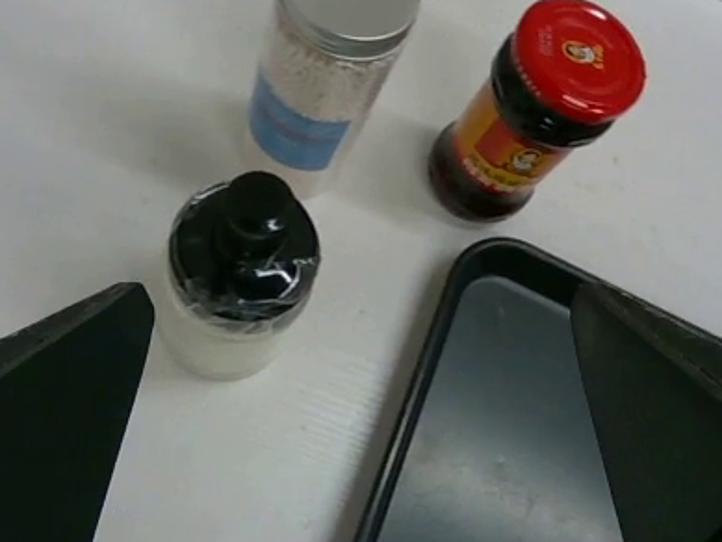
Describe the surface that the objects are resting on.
The objects are resting on a plain white surface.

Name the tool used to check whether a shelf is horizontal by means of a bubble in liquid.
A spirit level

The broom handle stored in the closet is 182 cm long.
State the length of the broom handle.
The broom handle is 182 cm long.

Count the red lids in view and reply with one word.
One

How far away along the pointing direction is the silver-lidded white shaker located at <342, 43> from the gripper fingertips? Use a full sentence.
The forward offset of the silver-lidded white shaker located at <342, 43> from the gripper's fingertips along the approach axis is 15.2 cm.

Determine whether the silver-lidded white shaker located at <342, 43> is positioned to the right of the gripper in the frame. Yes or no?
No

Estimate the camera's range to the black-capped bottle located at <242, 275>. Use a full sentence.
The distance between the lens and the black-capped bottle located at <242, 275> is 26.5 cm.

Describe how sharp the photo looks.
Slightly blurry and soft

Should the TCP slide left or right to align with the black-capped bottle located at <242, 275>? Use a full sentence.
For alignment with the black-capped bottle located at <242, 275>, the direction of travel is left.

